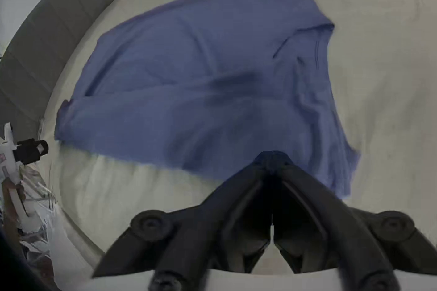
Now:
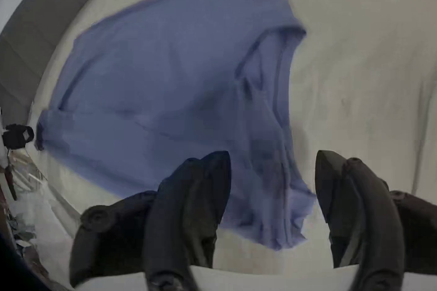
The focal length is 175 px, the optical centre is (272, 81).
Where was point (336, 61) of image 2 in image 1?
[381, 107]
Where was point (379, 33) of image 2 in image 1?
[418, 69]
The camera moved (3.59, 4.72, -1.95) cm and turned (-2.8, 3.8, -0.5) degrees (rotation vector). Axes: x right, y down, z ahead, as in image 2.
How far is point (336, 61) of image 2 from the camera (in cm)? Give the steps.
Same point in image 1: (381, 107)
Lens distortion: too large to triangulate
Depth ≈ 20.4 cm
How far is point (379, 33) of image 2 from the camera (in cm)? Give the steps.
Same point in image 1: (418, 69)
Lens distortion: too large to triangulate
Depth ≈ 22.5 cm
